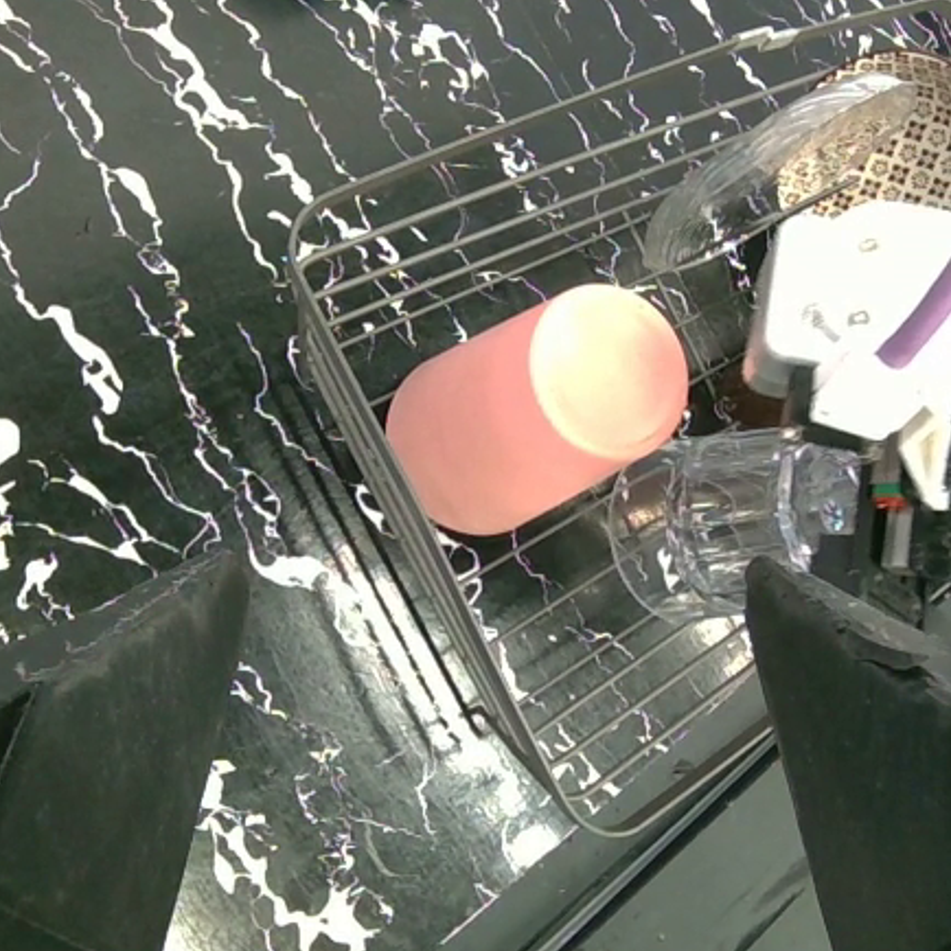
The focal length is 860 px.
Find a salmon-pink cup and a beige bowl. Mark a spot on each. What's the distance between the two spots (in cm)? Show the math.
Salmon-pink cup: pixel (564, 393), depth ≈ 27.5 cm
Beige bowl: pixel (938, 163), depth ≈ 44.3 cm
Offset in the image plane ≈ 24.7 cm
Depth offset = 44.3 − 27.5 = 16.8 cm
Total distance = √(offset in the image plane² + depth offset²) = √(24.7² + 16.8²) = 29.9 cm
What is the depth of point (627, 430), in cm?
28.2
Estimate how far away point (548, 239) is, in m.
0.464
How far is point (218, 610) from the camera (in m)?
0.133
